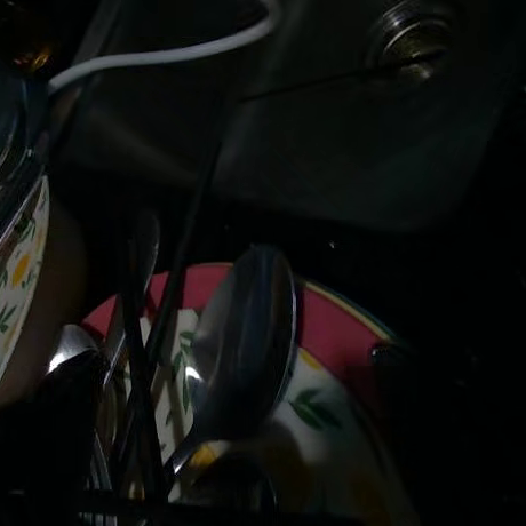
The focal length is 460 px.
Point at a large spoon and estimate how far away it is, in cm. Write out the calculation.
Location: (241, 344)
Edge pixels: (220, 439), (271, 246)
Apparent size = √((271 − 220)² + (439 − 246)²) = 200 px
Actual size ≈ 6.1 cm
Distance = focal length × actual size / apparent size = 460 × 6.1 / 200 = 14.0 cm
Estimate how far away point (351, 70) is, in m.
0.452
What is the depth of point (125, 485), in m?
0.157
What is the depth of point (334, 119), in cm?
44.2
